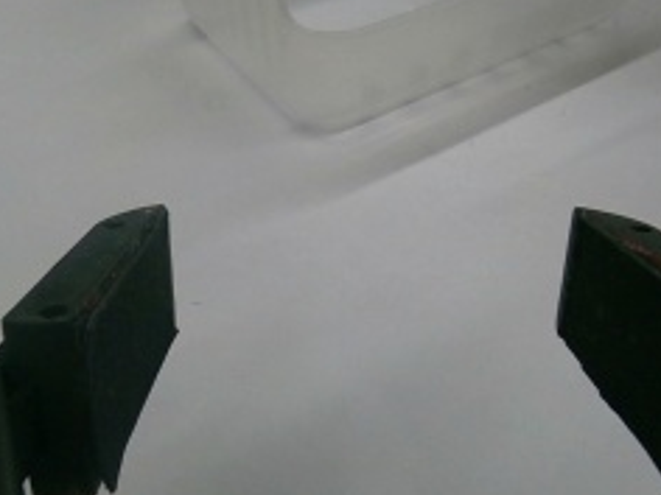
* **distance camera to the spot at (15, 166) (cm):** 23.9
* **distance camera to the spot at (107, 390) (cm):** 7.1
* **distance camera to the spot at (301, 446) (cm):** 17.3
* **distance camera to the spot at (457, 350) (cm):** 19.5
